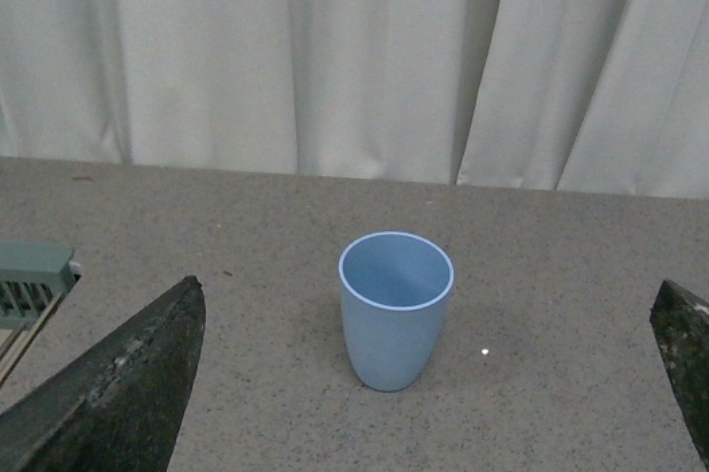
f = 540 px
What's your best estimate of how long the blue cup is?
11.8 cm

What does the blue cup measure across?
7.0 cm

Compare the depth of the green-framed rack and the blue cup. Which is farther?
the green-framed rack

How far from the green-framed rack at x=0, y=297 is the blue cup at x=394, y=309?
37.6 cm

